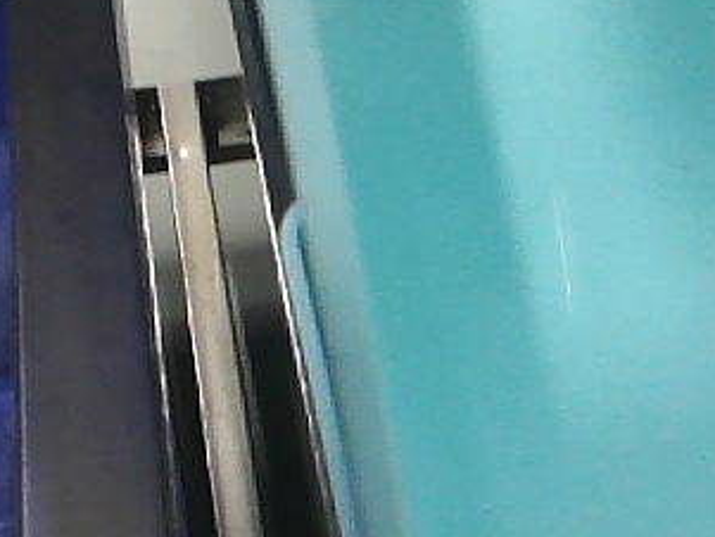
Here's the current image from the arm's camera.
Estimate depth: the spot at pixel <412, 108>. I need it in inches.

Somewhere near 9.7 inches.

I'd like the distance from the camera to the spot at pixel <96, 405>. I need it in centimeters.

35.4 centimeters from the camera.

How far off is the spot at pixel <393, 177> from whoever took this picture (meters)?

Somewhere near 0.249 meters.

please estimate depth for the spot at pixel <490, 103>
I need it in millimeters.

Around 230 millimeters.

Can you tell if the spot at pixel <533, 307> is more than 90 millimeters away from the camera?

Yes

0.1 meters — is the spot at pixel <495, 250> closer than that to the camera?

No

